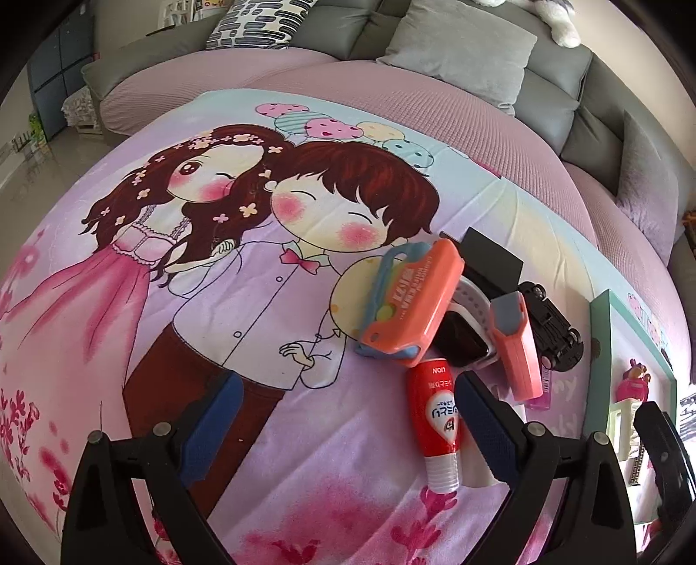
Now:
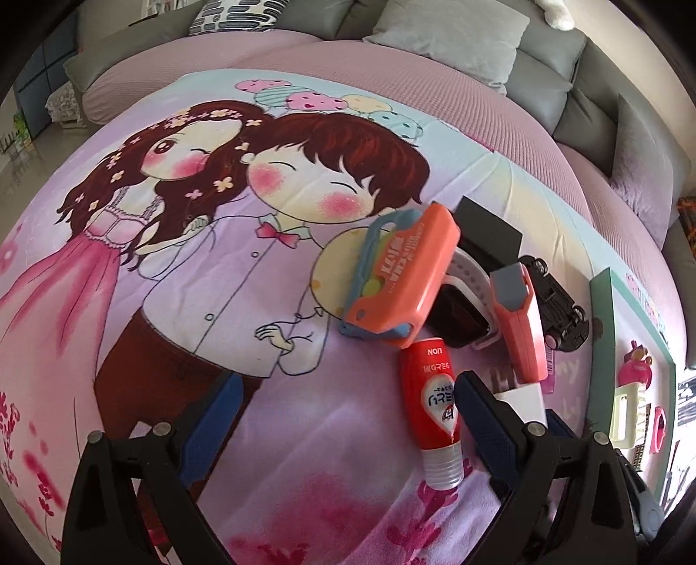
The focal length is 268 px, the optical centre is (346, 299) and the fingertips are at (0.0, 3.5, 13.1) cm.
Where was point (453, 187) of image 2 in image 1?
[460, 217]
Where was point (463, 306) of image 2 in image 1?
[465, 330]
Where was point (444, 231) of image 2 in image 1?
[450, 264]
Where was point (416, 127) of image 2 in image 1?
[428, 156]
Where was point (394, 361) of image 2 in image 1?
[402, 378]
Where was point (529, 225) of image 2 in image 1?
[532, 251]
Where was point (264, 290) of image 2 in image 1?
[287, 312]
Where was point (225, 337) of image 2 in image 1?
[252, 353]
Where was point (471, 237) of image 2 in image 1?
[475, 267]
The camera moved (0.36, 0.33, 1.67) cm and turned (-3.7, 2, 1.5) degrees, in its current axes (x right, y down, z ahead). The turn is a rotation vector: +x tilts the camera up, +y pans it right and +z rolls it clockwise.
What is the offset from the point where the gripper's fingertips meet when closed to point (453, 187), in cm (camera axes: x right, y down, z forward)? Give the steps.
In image 1: (460, 217)
Lens distortion: too large to triangulate
Estimated depth ≈ 19.3 cm
Right of the camera ≈ 8.7 cm
Down from the camera ≈ -9.1 cm
Offset = (right, down, depth) - fingertips = (8.7, -9.1, 19.3) - (0.0, 3.5, 13.1) = (8.7, -12.6, 6.2) cm
Is that point where the fingertips would close? no
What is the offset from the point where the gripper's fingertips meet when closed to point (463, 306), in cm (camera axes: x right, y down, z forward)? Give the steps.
In image 1: (465, 330)
Lens distortion: small
Without the rotation = (465, 330) rotated by (3.7, -2, -1.5) degrees = (454, 309)
Parallax in x = 454 - 463 = -9 px, too small to triangulate
Estimated depth ≈ 12.2 cm
Right of the camera ≈ 5.7 cm
Down from the camera ≈ 0.3 cm
Offset = (right, down, depth) - fingertips = (5.7, 0.3, 12.2) - (0.0, 3.5, 13.1) = (5.7, -3.2, -0.9) cm
Is that point where the fingertips would close? no
